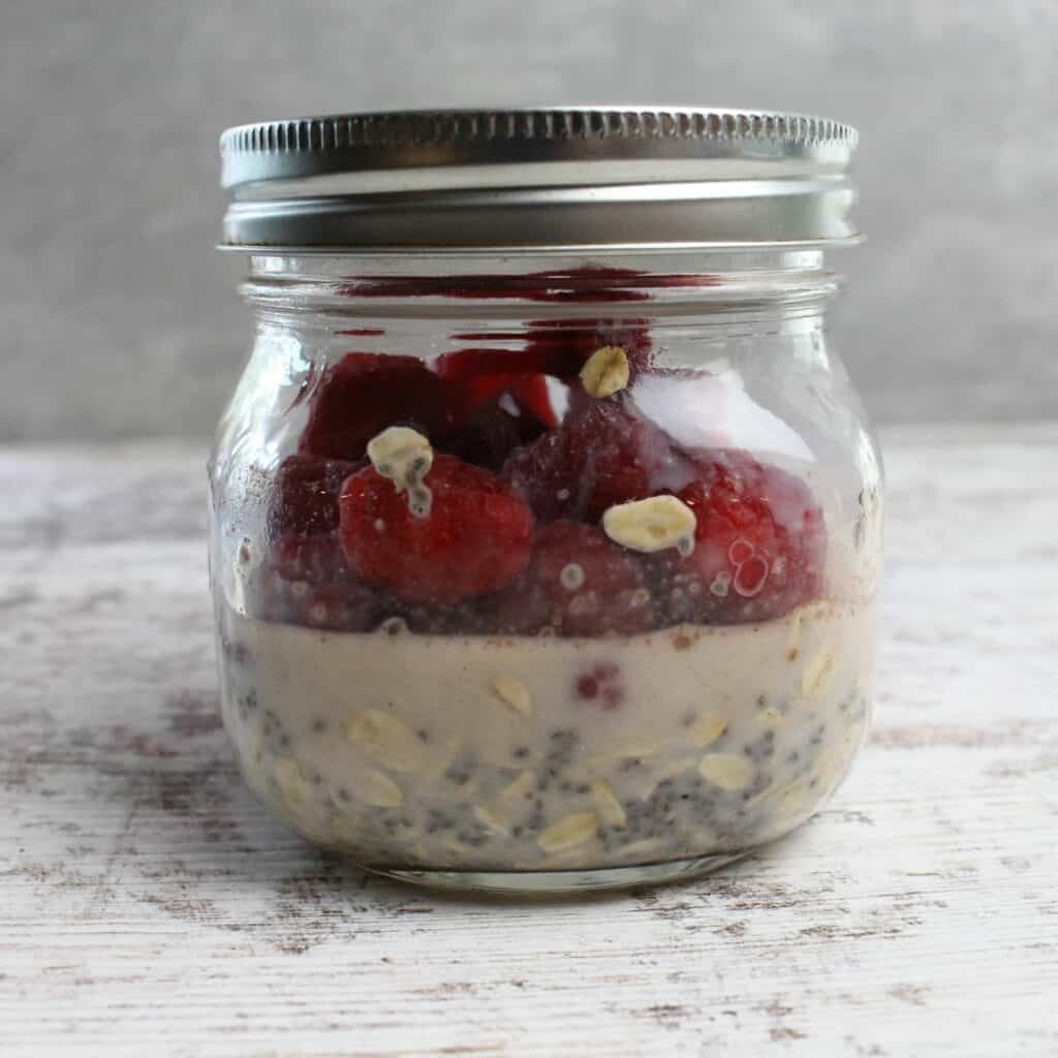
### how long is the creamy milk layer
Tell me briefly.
Probably 7.4 cm.

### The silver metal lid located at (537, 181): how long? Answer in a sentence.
I'd guess 7.0 cm.

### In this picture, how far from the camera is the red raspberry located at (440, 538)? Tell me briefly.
Roughly 25.0 cm.

